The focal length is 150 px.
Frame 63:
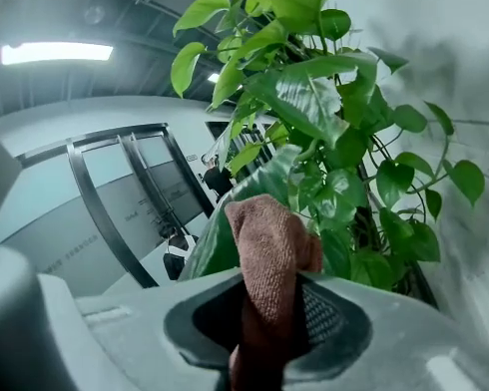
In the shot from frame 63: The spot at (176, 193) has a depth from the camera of 2.47 m.
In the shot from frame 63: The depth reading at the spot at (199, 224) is 2.59 m.
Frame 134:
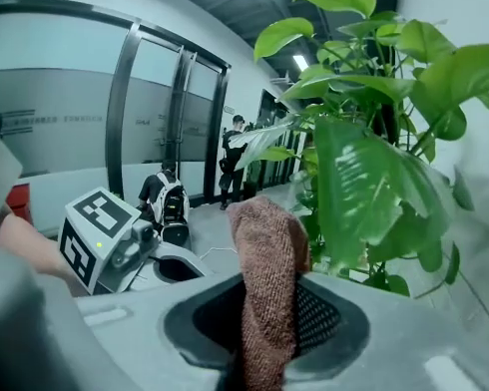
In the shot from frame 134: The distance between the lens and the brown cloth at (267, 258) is 0.08 m.
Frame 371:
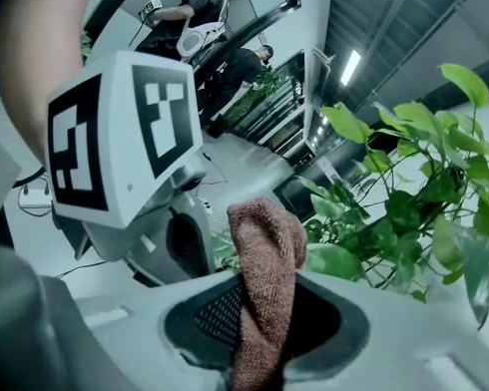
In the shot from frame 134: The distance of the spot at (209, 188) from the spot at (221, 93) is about 1.73 m.
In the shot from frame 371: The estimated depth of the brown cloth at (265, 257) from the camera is 0.09 m.
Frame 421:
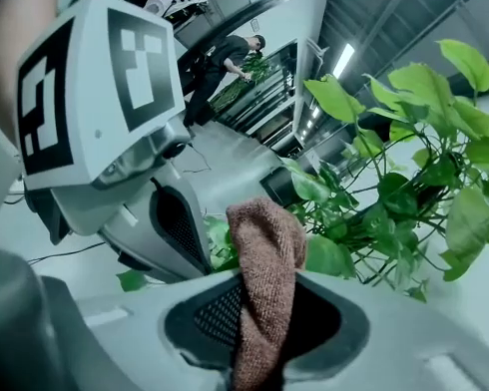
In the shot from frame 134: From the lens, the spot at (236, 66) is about 2.34 m away.
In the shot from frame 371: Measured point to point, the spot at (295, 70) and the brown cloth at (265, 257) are 4.11 m apart.
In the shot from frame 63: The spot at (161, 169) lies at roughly 2.38 m from the camera.
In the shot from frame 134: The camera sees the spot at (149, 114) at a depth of 1.73 m.
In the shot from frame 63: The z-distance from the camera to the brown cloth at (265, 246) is 0.09 m.
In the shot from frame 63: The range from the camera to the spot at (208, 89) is 3.18 m.
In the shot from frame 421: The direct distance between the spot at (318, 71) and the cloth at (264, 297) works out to 4.62 m.
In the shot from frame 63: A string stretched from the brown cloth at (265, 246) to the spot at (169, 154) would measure 2.93 m.
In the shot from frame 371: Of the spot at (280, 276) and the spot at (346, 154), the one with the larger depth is the spot at (346, 154).
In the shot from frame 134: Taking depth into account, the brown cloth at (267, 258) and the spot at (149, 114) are 2.35 m apart.
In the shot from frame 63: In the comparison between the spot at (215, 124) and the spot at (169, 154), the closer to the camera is the spot at (169, 154).
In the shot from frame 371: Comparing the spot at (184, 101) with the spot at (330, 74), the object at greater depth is the spot at (330, 74).
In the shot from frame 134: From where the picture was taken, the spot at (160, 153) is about 2.02 m away.
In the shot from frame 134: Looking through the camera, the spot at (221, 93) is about 2.35 m away.
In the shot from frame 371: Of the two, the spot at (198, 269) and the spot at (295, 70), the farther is the spot at (295, 70).
